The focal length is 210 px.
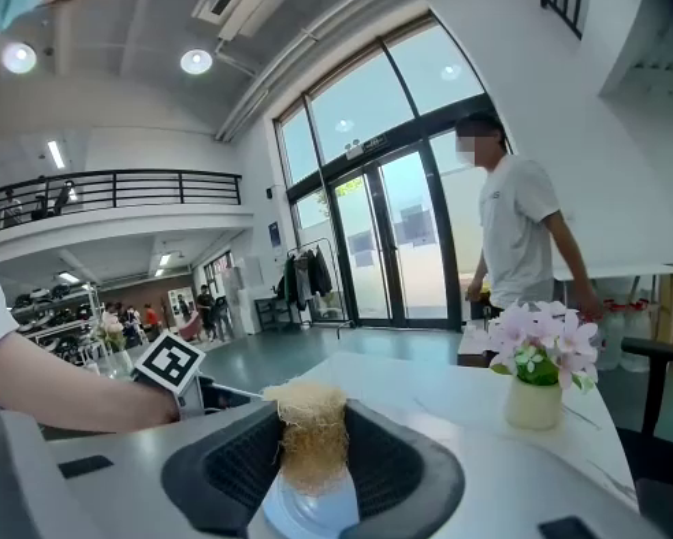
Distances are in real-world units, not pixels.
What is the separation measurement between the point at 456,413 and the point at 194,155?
5.439 m

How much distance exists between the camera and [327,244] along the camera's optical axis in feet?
11.141

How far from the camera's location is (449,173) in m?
2.297

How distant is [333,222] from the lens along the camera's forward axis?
3.336 m

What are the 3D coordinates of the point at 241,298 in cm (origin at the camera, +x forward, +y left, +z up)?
(415.4, 206.4, -61.1)

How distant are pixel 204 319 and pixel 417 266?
5.108 meters

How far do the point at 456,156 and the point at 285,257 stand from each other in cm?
306.0

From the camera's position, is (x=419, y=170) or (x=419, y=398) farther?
(x=419, y=170)

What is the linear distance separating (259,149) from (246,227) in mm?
1681

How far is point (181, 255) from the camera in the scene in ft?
15.395

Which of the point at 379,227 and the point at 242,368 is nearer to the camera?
the point at 242,368

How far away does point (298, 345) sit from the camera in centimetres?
291.6

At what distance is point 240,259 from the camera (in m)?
4.363

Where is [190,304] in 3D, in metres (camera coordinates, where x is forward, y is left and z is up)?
(5.579, 4.644, -1.017)

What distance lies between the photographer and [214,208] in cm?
366.5

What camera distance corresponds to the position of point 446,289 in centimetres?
243.0

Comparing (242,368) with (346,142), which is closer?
(242,368)

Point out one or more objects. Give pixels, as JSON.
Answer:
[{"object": "small white vase", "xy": [535, 400]}, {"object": "sponge", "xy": [311, 446]}]
